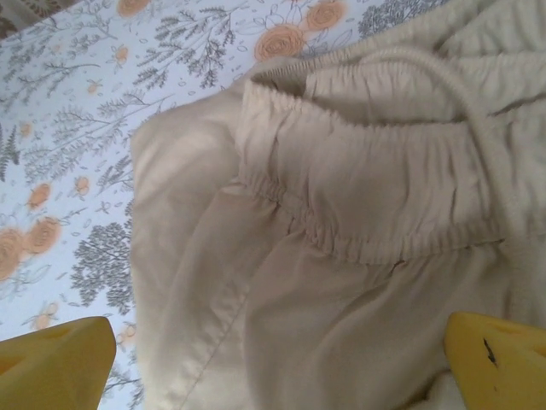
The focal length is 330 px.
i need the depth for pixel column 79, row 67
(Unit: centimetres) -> 32.1 centimetres
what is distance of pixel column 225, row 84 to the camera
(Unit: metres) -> 0.259 metres
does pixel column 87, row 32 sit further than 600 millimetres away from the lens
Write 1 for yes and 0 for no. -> 0
